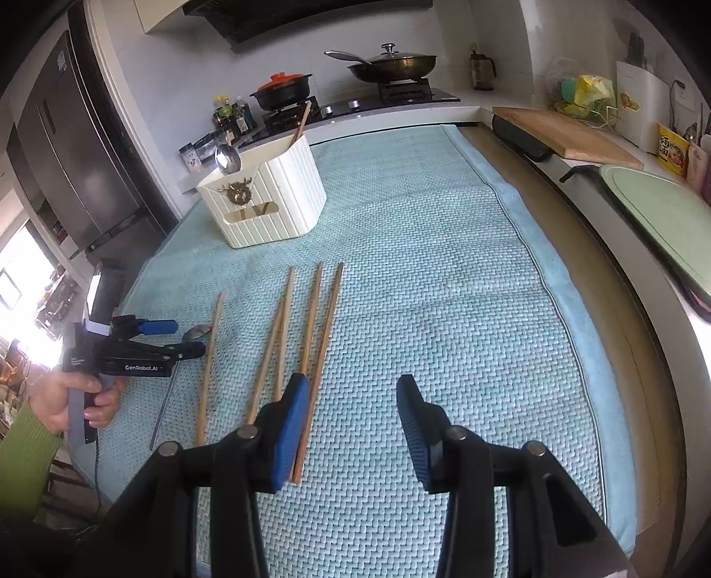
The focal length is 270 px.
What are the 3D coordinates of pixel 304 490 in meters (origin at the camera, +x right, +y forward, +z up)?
(-0.036, 0.173, -0.140)

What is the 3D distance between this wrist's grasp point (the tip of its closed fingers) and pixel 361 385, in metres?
0.097

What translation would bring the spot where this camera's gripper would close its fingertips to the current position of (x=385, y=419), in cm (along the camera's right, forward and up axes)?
(2.5, 6.8, -5.0)

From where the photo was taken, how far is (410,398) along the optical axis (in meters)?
0.092

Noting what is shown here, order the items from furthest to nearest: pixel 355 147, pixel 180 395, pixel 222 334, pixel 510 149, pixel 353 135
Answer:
pixel 353 135, pixel 355 147, pixel 510 149, pixel 222 334, pixel 180 395

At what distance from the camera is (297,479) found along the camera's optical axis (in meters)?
0.178

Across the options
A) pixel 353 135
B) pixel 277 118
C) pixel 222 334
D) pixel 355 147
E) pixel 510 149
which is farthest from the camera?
pixel 277 118

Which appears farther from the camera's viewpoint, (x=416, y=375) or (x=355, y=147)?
(x=355, y=147)

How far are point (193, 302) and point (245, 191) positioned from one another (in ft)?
0.590

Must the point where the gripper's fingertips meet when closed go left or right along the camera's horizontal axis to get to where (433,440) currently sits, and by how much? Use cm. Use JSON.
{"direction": "right", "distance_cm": 2.2}

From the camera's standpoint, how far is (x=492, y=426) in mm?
170

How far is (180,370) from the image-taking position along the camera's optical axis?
284 millimetres

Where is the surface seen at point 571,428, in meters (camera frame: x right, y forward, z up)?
(0.170, 0.144, -0.094)

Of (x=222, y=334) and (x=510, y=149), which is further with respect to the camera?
(x=510, y=149)

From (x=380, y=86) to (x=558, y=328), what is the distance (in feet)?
3.119

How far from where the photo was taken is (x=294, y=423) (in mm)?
85

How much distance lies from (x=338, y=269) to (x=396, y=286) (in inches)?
2.81

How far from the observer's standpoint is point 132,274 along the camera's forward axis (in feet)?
3.699

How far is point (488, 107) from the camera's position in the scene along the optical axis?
0.523m

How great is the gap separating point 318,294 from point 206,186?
0.785 ft

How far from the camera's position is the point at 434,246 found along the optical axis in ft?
1.013

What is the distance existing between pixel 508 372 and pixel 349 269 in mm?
202

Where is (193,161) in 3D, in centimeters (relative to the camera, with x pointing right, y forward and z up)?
(-58.8, 78.5, 54.3)

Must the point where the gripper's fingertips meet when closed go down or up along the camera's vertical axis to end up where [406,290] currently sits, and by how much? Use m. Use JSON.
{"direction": "up", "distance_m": 0.054}

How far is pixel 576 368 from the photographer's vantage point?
17.1cm

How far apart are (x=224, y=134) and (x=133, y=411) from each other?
112.2 centimetres
